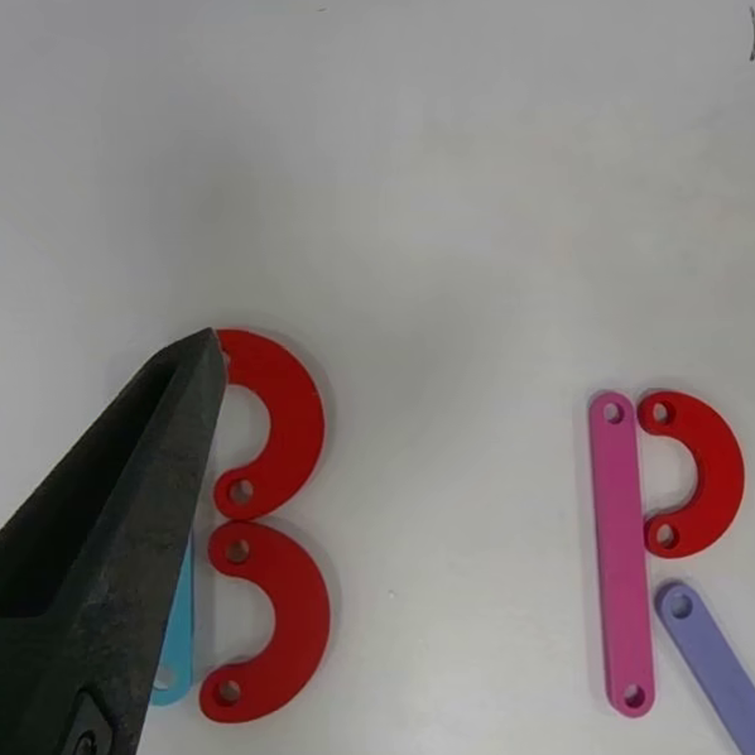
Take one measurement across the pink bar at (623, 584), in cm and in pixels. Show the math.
Physical span ≈ 13.2 cm
Endpoints: (611, 392), (632, 717)
Span in pixels = √((632 − 611)² + (717 − 392)²) = 326 px
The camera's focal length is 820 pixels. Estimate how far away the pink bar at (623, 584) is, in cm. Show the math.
Depth = focal length × physical span / span in pixels = 820 × 13.2 / 326 = 33.2 cm
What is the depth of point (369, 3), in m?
0.346
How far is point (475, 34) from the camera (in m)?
0.353
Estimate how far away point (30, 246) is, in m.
0.309
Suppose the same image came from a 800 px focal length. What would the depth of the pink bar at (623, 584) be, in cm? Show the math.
Depth = focal length × physical span / span in pixels = 800 × 13.2 / 326 = 32.4 cm
